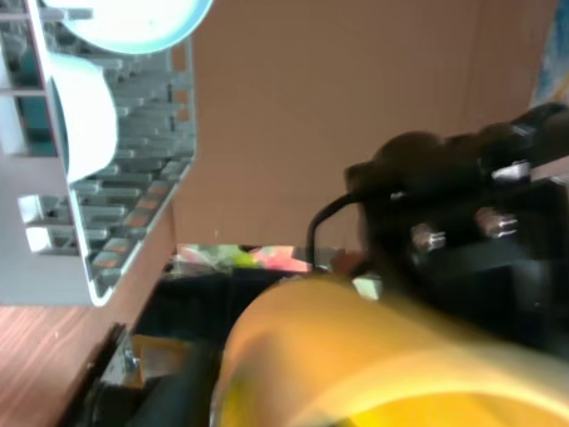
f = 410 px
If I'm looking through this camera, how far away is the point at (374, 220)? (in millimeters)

154

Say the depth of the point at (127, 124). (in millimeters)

645

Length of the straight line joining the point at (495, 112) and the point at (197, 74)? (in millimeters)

652

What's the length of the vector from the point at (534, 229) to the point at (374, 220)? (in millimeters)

49

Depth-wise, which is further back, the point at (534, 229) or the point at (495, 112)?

point at (495, 112)

